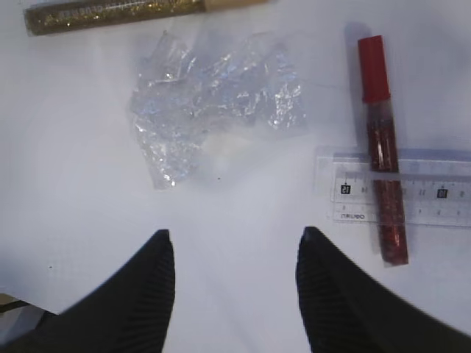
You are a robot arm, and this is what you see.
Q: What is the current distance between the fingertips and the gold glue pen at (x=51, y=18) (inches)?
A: 6.3 in.
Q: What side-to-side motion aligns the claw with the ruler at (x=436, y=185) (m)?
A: 0.109 m to the right.
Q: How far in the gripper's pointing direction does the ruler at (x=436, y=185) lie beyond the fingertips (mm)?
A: 69 mm.
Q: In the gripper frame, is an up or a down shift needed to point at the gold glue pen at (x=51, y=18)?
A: Up.
